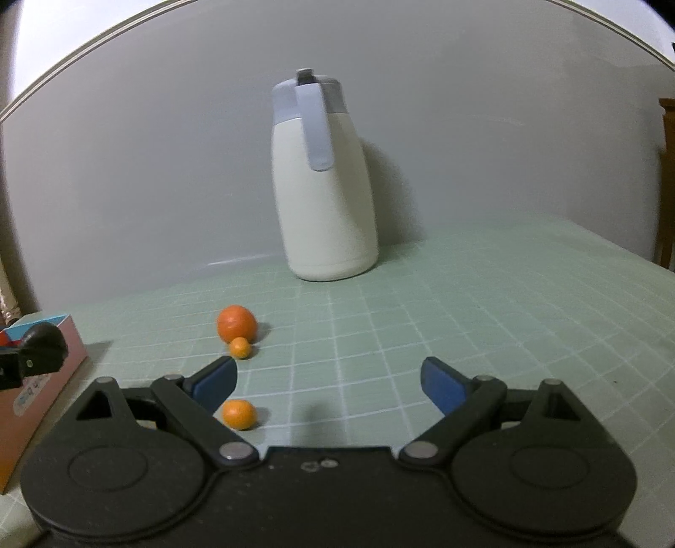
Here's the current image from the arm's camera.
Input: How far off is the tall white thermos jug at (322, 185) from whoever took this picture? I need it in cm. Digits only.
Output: 36.0
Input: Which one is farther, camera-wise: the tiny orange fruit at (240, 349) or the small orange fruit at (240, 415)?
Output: tiny orange fruit
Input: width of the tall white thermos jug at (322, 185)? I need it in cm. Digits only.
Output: 12.1
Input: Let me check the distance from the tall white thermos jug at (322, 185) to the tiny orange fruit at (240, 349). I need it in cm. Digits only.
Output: 21.0
